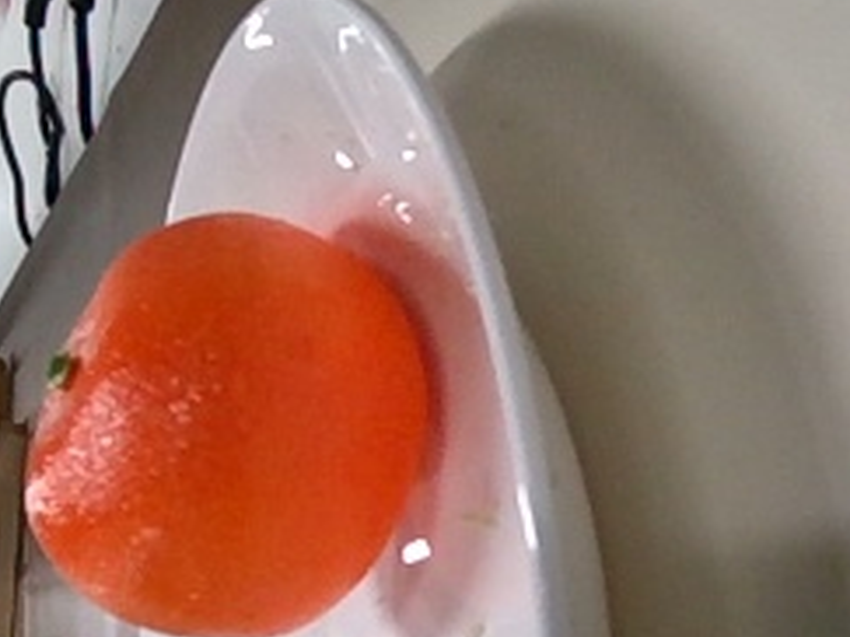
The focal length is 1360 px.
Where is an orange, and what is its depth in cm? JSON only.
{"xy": [229, 425], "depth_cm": 21.0}
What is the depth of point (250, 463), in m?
0.211
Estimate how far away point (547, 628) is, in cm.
13.8
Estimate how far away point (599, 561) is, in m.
0.205
